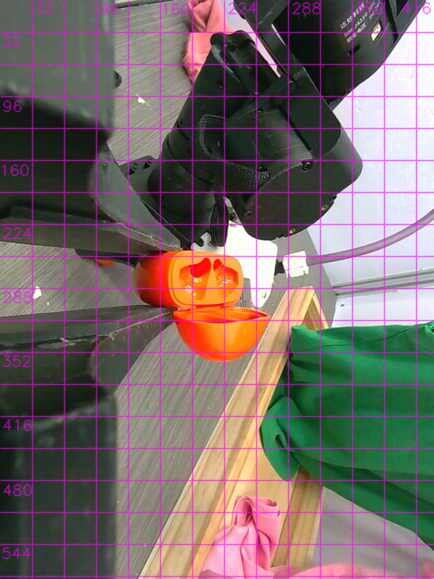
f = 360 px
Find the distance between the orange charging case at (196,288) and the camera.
Estimated at 5.3 inches.

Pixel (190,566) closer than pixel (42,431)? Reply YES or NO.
NO

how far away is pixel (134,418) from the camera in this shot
It's 13.8 inches away.

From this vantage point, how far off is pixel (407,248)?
Approximately 32.1 inches.

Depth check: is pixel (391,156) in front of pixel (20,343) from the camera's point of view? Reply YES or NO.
NO

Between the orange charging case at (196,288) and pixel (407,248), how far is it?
Somewhere around 32.5 inches.

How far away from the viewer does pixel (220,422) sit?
Close to 17.7 inches.

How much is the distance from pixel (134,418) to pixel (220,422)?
Somewhere around 5.5 inches.

